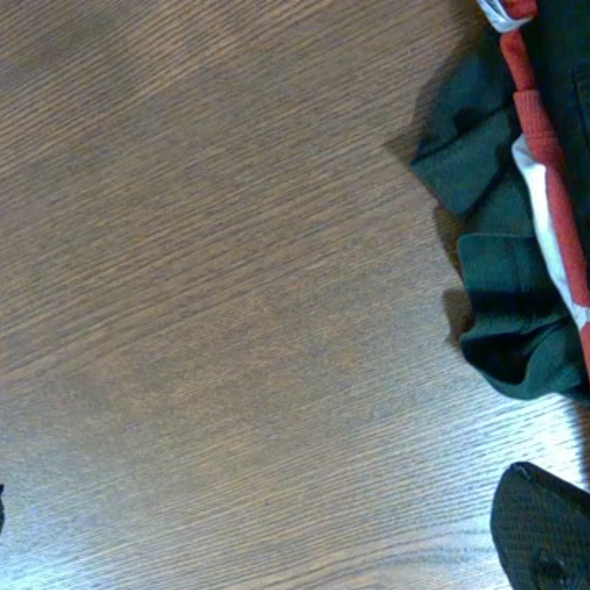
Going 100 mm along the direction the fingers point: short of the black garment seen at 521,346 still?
yes
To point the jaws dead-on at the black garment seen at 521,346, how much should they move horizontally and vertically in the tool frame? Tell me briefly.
Move 124 mm right and 50 mm down.
